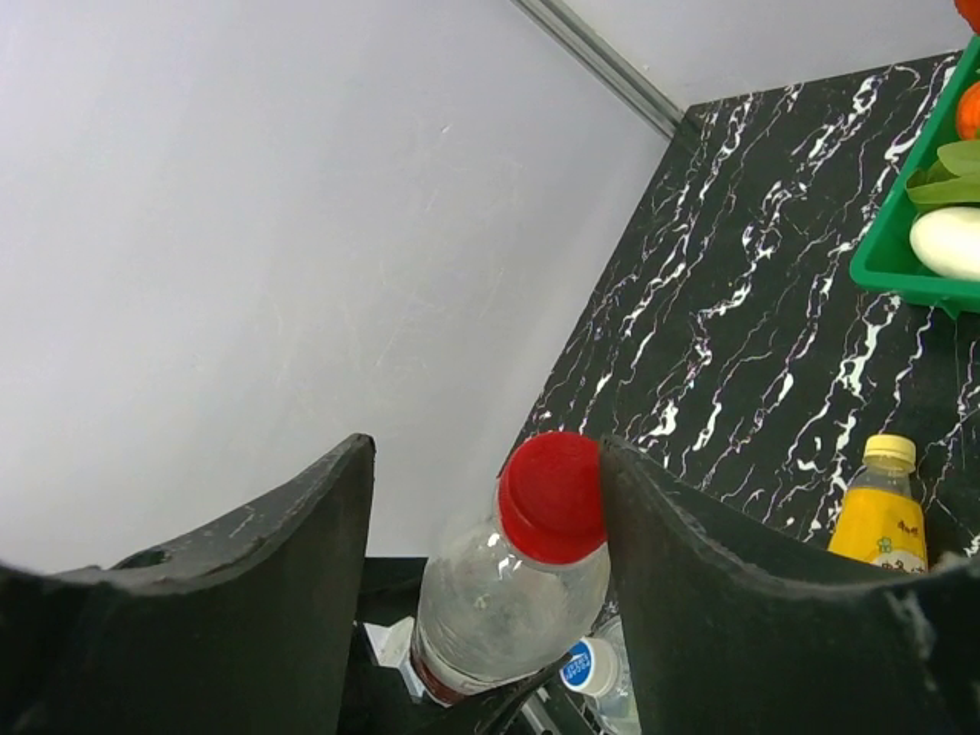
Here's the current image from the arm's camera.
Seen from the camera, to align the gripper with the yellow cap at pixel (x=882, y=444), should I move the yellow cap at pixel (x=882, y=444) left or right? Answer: Left
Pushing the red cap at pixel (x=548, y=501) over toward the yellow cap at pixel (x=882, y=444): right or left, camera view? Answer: Right
